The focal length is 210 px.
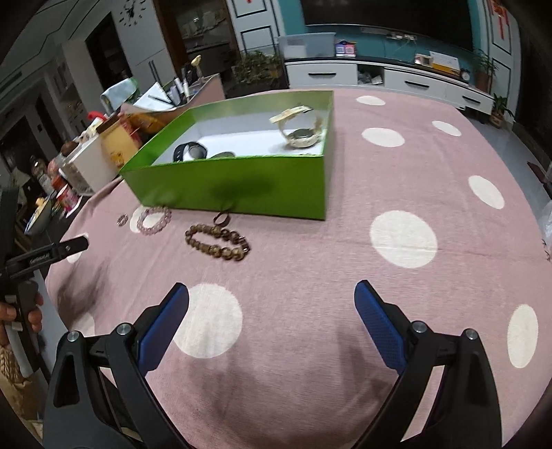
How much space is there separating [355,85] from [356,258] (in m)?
1.828

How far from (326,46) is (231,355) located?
1.953 metres

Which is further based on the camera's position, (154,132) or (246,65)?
(246,65)

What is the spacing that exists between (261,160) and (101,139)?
42.1 cm

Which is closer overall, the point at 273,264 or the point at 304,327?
the point at 304,327

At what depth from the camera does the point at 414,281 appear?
0.147 m

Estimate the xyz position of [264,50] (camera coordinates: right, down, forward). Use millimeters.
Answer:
(-89, -1703, 1569)

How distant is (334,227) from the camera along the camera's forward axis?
0.659ft

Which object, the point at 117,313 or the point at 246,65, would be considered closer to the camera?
the point at 117,313

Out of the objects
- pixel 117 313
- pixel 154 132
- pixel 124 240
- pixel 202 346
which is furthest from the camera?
pixel 154 132

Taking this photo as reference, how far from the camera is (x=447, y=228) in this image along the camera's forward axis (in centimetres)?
16.9

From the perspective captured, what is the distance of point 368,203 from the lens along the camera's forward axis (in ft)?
0.696

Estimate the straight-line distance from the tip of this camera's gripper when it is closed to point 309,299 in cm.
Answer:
4.7

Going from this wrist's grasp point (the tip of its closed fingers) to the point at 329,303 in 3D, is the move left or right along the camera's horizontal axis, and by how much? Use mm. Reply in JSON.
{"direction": "right", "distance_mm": 43}

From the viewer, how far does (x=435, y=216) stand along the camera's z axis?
18.1 cm

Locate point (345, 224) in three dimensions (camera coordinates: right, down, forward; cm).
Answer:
(7.1, 0.0, 20.0)

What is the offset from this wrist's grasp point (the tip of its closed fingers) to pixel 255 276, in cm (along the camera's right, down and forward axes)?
(-1.7, 1.0, 5.4)

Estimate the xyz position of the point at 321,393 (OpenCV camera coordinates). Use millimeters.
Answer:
(34, 117, 110)

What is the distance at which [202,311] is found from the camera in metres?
0.169

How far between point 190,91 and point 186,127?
0.868 feet

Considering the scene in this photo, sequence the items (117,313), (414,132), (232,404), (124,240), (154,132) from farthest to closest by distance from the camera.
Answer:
(154,132) > (414,132) > (124,240) > (117,313) > (232,404)

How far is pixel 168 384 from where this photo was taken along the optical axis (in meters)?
0.125

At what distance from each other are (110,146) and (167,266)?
345 mm

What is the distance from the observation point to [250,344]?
14.4 cm

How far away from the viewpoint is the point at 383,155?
26.1cm

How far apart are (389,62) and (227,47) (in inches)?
121.34

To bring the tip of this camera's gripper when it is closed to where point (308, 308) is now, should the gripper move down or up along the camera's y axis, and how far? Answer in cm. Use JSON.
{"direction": "down", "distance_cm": 2.9}
